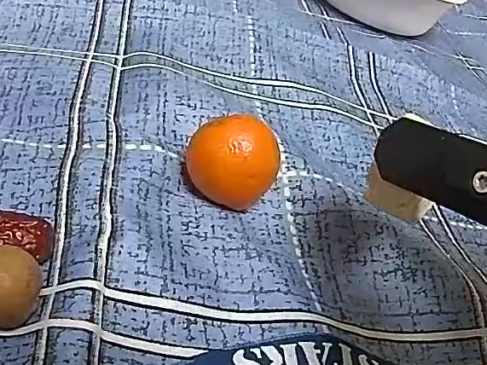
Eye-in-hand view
Q1. left or right: which way does the blue cloth at (88, 58) go to reach the orange fruit at (234, 150)?
A1. right

Q2. If the robot picked up the blue cloth at (88, 58), which way would it have to carry it in the image to reach the orange fruit at (234, 150), down or up?
A2. down

Q3. Is the orange fruit at (234, 150) less than 0.02 metres in width?
A3. No

